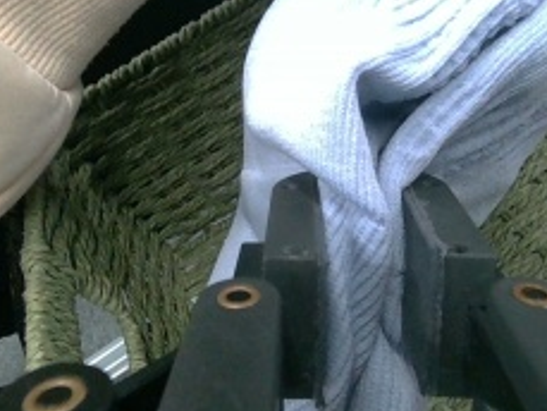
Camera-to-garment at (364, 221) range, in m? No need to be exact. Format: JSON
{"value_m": 0.09}
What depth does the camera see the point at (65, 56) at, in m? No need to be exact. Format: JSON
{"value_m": 0.16}
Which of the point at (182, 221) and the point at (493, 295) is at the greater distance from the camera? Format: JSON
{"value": "point at (182, 221)"}
